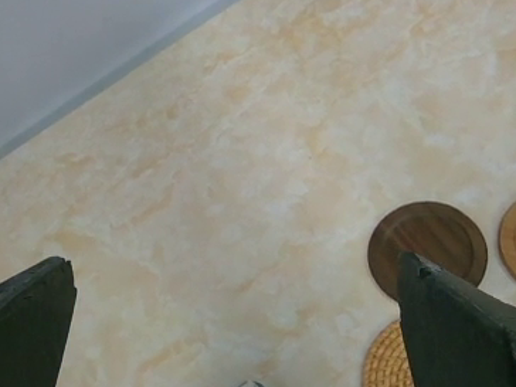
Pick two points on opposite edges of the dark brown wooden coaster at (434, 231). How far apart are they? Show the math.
Physical span ≈ 8.8 cm
Edge pixels: (369, 258), (482, 236)
Apparent span = √((482 − 369)² + (258 − 236)²) = 115 px
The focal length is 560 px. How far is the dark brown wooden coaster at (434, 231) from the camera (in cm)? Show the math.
Depth = focal length × physical span ÷ apparent span = 560 × 8.8 ÷ 115 = 42.9 cm
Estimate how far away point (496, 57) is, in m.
0.494
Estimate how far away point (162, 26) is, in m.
0.664
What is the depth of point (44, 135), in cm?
65.9
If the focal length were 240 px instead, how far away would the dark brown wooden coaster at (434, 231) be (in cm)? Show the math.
Depth = focal length × physical span ÷ apparent span = 240 × 8.8 ÷ 115 = 18.4 cm
